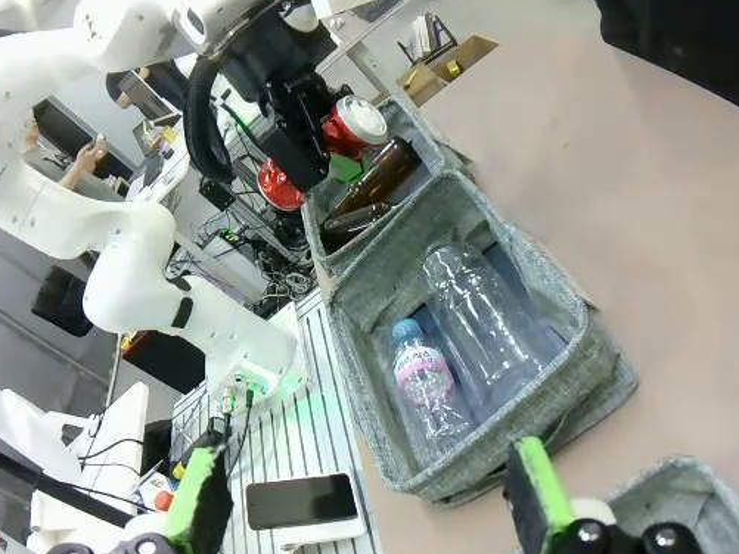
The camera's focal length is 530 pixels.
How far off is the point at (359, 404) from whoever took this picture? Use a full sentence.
The camera sees the point at (359, 404) at a depth of 49.7 cm.

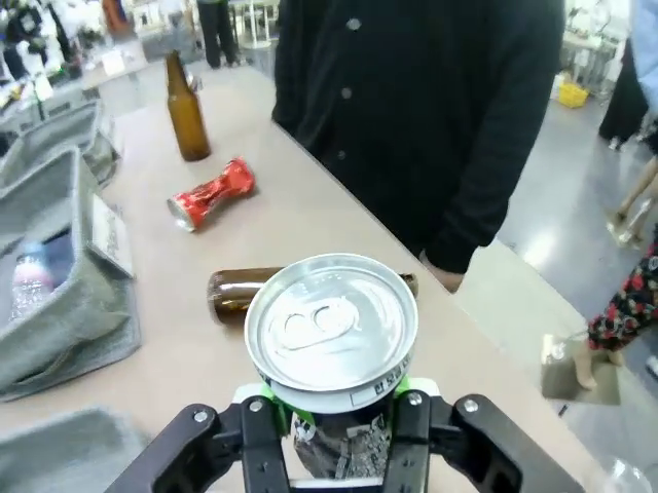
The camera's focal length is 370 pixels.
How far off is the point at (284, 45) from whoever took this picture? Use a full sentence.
The camera sees the point at (284, 45) at a depth of 56.3 cm.

